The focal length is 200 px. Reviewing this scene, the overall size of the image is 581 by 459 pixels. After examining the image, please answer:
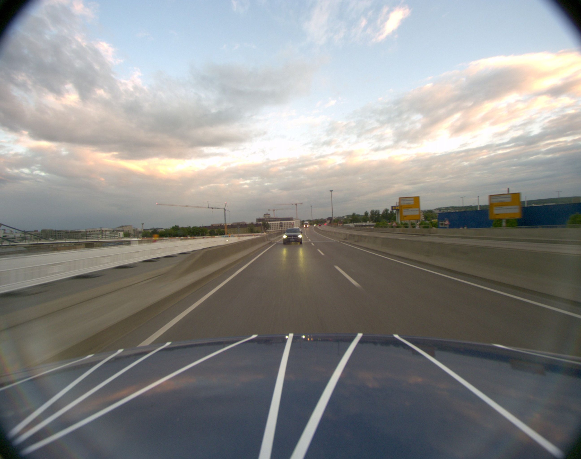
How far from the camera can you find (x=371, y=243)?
15.3 meters

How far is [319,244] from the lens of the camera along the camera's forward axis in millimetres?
19822

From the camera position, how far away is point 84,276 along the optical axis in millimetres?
7922

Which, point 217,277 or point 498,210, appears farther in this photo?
point 498,210

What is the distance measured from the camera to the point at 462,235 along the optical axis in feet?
60.3

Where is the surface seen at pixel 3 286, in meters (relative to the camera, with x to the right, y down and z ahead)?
(-7.62, 1.45, 5.40)

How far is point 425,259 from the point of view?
28.5 feet

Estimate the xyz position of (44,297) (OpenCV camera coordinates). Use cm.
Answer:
(-715, 188, 590)

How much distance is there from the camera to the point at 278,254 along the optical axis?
12.9 metres

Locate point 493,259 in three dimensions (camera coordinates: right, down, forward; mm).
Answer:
(5813, 784, 5863)

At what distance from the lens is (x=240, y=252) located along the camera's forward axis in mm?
12219

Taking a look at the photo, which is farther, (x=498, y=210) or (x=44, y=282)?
(x=498, y=210)

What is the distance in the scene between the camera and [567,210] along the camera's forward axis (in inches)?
1616

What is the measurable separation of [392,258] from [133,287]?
1049cm

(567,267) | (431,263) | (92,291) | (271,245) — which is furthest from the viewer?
(271,245)

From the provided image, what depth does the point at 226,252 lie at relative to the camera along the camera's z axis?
32.2ft

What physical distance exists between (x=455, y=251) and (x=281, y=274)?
6278 millimetres

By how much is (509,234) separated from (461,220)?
6488cm

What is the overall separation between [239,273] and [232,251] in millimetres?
3099

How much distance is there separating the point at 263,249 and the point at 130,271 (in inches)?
333

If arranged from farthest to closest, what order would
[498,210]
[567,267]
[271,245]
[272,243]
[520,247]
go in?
[498,210]
[272,243]
[271,245]
[520,247]
[567,267]

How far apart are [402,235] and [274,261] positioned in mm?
21075

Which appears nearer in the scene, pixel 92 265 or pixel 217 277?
pixel 217 277
